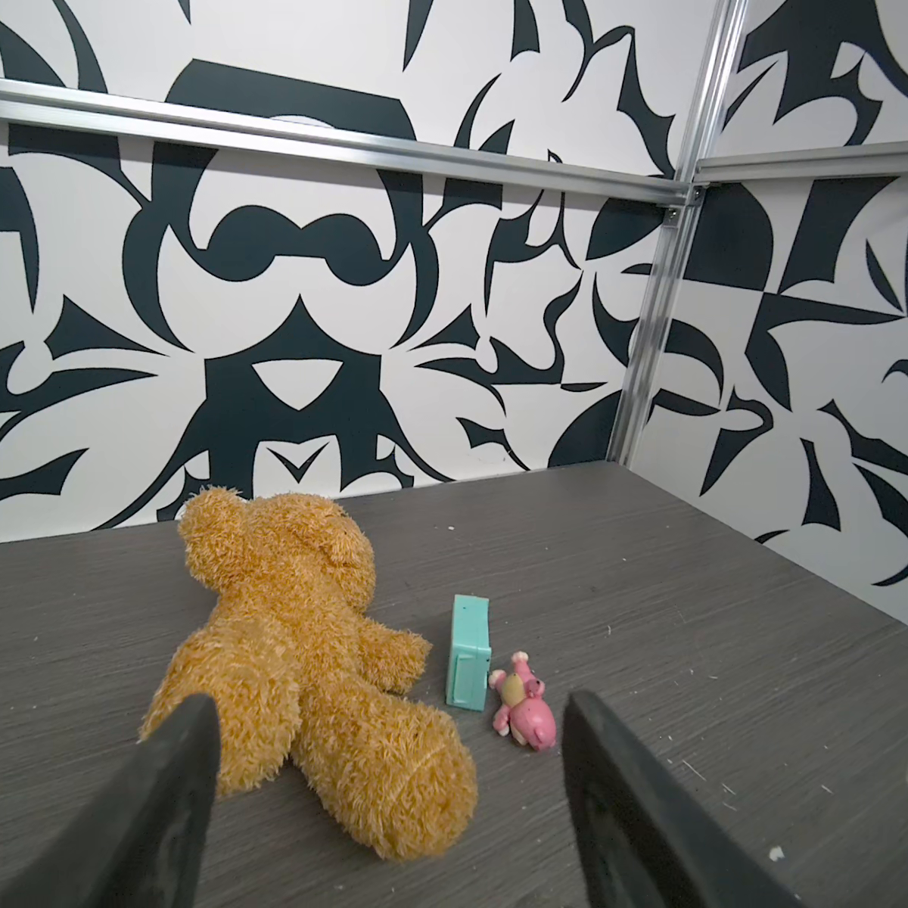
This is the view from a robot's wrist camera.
If this photo were mirrored by mistake, on which side of the tan teddy bear at 287,591 would the small pink toy at 525,716 appear, left or right? Answer: left
If a sheet slid horizontally across the camera's lens and covered the small pink toy at 525,716 before the tan teddy bear at 287,591, which side did it come in from, left or right? Answer: right
